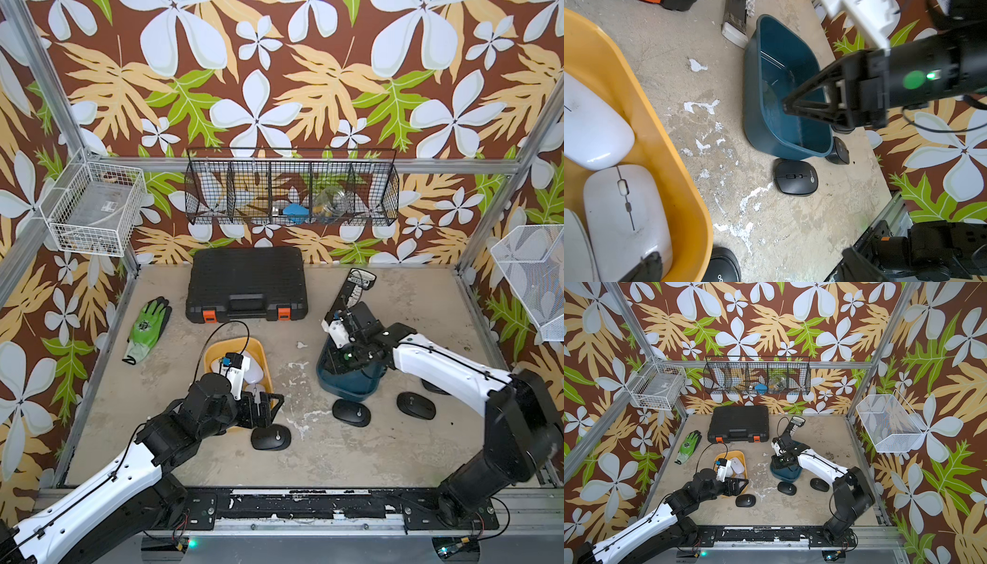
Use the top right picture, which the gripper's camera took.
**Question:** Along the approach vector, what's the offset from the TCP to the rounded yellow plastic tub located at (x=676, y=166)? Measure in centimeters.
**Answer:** The rounded yellow plastic tub located at (x=676, y=166) is 8.3 centimeters ahead.

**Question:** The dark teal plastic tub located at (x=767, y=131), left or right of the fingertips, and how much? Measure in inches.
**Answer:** 0.7 inches to the right to line up with the dark teal plastic tub located at (x=767, y=131).

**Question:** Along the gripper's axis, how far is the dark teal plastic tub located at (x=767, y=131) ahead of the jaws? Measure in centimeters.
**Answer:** About 17.9 centimeters along the axis.

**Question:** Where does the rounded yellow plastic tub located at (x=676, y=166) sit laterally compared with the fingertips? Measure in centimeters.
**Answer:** 7.1 centimeters to the left, more or less.

